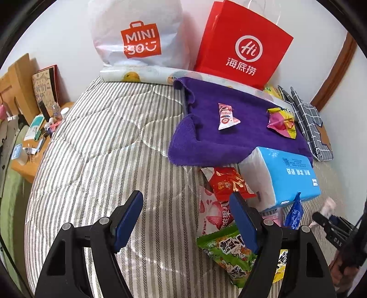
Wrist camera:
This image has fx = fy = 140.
[request] Please compare the red packet at (229,183) and the purple towel at (229,137) and say which is nearer to the camera.
(A) the purple towel
(B) the red packet
[reply] B
[request] Please compare the striped bed at (103,142) and point (200,231) and say which is nearer to the camera.
(A) point (200,231)
(B) the striped bed at (103,142)
[reply] A
[request] Please compare point (75,220) and point (84,146) and say which is nearer to the camera.
(A) point (75,220)
(B) point (84,146)
[reply] A
[request] Please compare the green packet at (227,252) and the blue tissue pack at (287,174) and say which is nearer to the camera.
(A) the green packet
(B) the blue tissue pack
[reply] A
[request] Please compare point (268,118) and the strawberry-print pouch at (213,211) and say which is nearer to the camera.
(A) the strawberry-print pouch at (213,211)
(B) point (268,118)
[reply] A
[request] Please compare point (189,75) and point (219,142) and say which is nearer to the camera.
(A) point (189,75)
(B) point (219,142)
[reply] B
[request] What is the depth value of point (142,214)?
(A) 8.5 inches
(B) 12.2 inches
(C) 5.9 inches
(D) 17.7 inches
[reply] C
